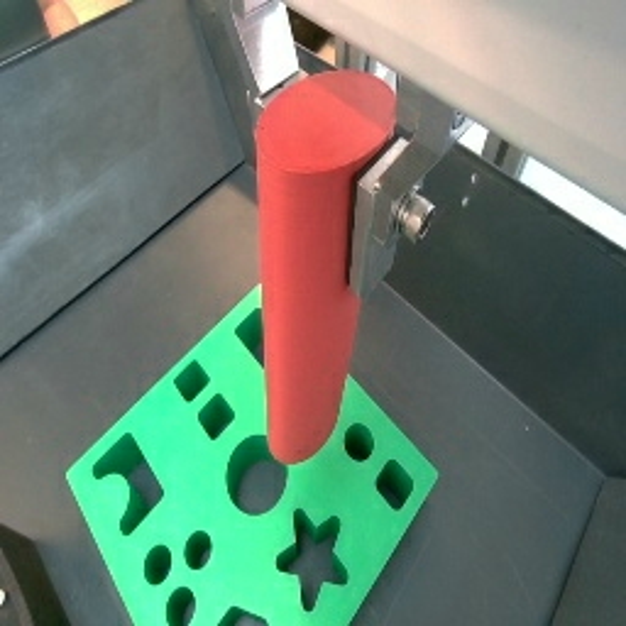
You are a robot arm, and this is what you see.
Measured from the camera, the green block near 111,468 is 34.5 centimetres away.
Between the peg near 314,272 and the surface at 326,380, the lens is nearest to the peg near 314,272.
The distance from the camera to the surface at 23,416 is 40.0 centimetres.
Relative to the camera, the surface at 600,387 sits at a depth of 34.5 centimetres.
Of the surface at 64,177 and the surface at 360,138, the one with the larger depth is the surface at 64,177.
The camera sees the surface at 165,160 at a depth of 50.7 centimetres.
